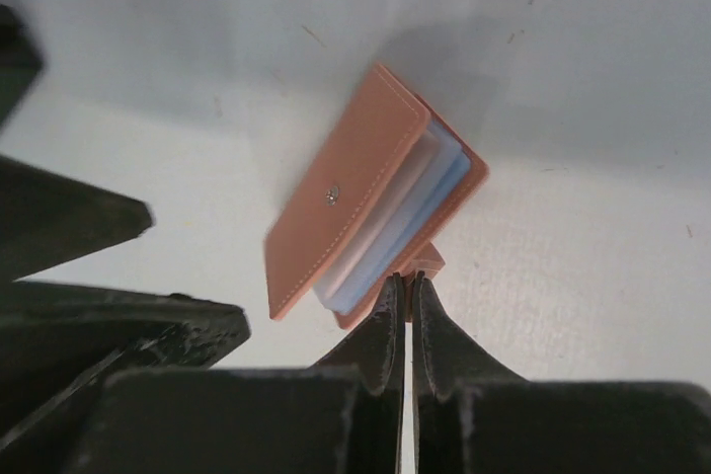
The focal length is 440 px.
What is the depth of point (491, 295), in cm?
23.1
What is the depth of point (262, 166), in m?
0.240
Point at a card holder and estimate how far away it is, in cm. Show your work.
Pixel: (348, 237)
Endpoints: (322, 302), (437, 116)
Span in the image = √((437 − 322)² + (302 − 116)²) = 219 px
Actual span ≈ 9.0 cm
Depth = focal length × actual span / span in the image = 440 × 9.0 / 219 = 18.1 cm
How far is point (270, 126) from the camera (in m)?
0.232
